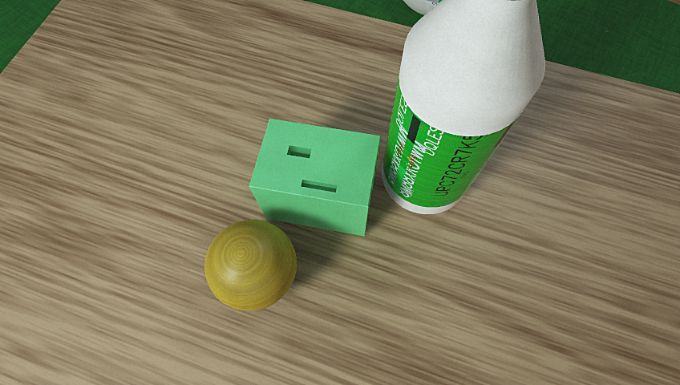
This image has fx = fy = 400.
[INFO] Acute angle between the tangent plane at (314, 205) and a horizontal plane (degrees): 90
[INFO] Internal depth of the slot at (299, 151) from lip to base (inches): 0.3
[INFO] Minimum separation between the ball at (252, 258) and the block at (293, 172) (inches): 0.5
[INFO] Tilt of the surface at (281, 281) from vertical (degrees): 25
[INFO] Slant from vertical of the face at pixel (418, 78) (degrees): 29
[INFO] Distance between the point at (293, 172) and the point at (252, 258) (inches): 2.3
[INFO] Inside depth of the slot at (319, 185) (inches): 0.2
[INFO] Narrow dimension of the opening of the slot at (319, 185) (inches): 0.2
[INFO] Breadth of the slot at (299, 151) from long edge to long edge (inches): 0.3
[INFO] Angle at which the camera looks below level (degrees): 67
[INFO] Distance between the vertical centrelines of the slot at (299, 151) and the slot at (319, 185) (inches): 1.1
